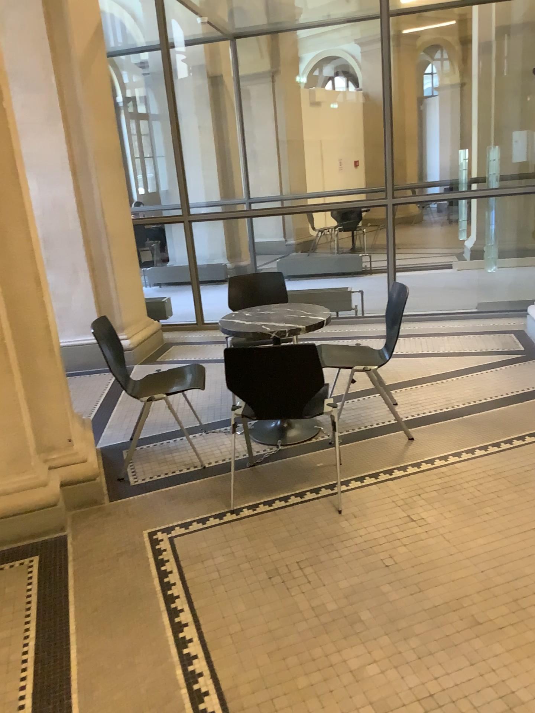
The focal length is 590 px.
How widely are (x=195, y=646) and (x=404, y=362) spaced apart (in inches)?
119

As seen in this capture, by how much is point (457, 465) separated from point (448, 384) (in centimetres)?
115

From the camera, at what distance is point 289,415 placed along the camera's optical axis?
2674 mm

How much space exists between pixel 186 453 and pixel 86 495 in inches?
26.8

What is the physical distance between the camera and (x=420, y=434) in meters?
3.38

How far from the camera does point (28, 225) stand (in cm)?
273

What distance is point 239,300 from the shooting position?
4.27 m

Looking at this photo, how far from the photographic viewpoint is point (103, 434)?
3834mm

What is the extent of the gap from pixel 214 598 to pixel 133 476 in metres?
1.16

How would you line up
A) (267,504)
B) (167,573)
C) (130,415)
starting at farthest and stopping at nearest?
(130,415) → (267,504) → (167,573)

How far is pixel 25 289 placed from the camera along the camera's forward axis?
2.70 m

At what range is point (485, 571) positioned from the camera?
2.22m

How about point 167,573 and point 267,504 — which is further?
point 267,504

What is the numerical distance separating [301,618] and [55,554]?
1.16 m

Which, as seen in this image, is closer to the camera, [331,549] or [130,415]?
[331,549]

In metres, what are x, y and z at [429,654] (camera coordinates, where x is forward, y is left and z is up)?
(1.87, -0.51, -0.97)

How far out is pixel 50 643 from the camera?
6.78 feet

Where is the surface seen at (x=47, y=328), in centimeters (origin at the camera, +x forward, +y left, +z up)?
(281, 104, 10)

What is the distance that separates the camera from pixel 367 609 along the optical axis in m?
2.08

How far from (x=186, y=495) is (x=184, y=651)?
1.03 meters

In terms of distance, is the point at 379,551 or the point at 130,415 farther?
the point at 130,415

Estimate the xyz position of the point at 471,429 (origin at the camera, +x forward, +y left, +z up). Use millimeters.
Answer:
(3371, -1164, -457)

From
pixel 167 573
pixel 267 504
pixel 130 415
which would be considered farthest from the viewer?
pixel 130 415
